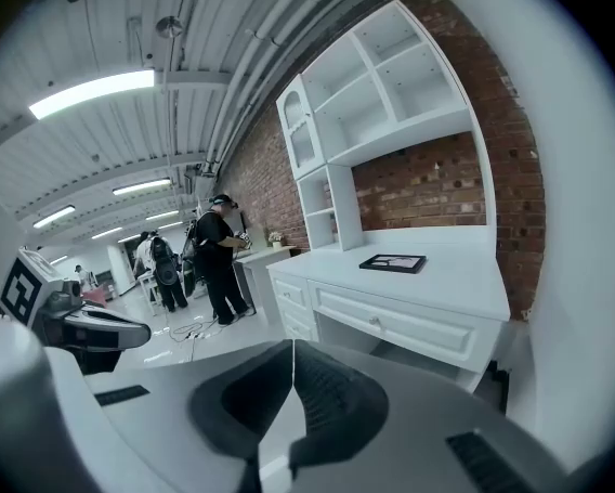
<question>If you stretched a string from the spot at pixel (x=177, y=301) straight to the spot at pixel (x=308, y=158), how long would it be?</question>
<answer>Straight line: 312.0 cm.</answer>
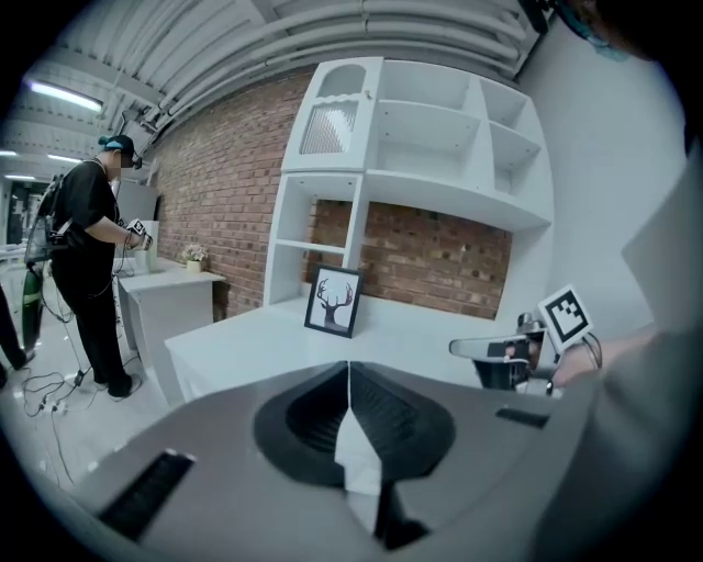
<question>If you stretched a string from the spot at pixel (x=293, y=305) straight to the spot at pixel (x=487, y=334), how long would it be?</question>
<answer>Straight line: 87.9 cm.</answer>
